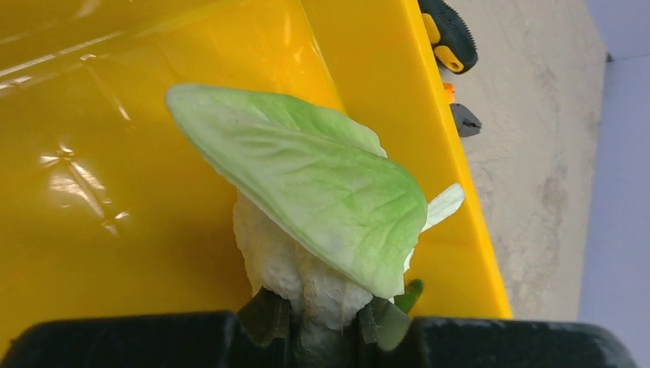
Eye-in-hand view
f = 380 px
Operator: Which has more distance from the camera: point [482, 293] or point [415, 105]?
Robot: Point [482, 293].
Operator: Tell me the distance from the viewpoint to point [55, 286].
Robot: 13.6 cm.
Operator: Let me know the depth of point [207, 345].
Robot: 3.2 cm.
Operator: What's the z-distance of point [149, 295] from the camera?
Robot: 15.6 cm.
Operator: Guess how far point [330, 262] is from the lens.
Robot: 9.0 cm.
